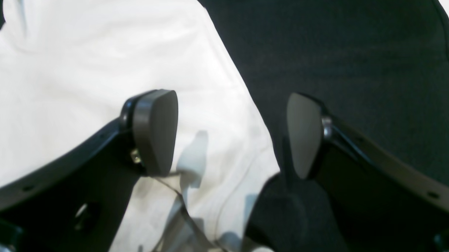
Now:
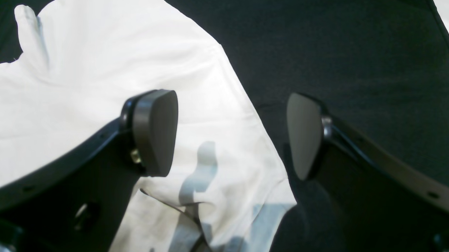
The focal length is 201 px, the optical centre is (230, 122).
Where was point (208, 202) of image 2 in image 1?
[191, 171]
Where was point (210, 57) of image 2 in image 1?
[195, 25]
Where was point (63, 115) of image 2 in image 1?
[41, 84]
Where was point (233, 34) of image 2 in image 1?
[219, 1]
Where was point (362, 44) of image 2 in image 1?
[353, 12]
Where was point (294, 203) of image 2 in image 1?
[277, 170]
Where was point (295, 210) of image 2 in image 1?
[277, 177]
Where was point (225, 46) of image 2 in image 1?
[211, 12]
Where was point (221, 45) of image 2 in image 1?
[206, 12]
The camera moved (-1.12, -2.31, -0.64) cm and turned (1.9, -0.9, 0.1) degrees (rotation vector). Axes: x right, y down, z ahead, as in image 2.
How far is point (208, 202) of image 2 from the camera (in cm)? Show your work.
Same point in image 1: (191, 171)
Lens distortion: small
With the camera's turn undone = (191, 171) rotated by (-1.9, 0.9, -0.1) degrees = (194, 178)
Parallax in y = 178 - 202 = -24 px
Pixels from centre = 178 - 122 = 56 px
Depth = (focal length · move down - pixels from centre · move ahead) / parallax = (201 · (-2.31) - 56 · (-0.64)) / (-24) = (-464.31 - (-35.84)) / (-24) = -428.47 / (-24) = 17.9 cm
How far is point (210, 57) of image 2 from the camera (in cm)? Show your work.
Same point in image 1: (195, 25)
Lens distortion: small
With the camera's turn undone = (195, 25) rotated by (-1.9, 0.9, -0.1) degrees = (199, 33)
Parallax in y = 33 - 57 = -24 px
Pixels from centre = 33 - 122 = -89 px
Depth = (focal length · move down - pixels from centre · move ahead) / parallax = (201 · (-2.31) - (-89) · (-0.64)) / (-24) = (-464.31 - 56.96) / (-24) = -521.27 / (-24) = 21.7 cm
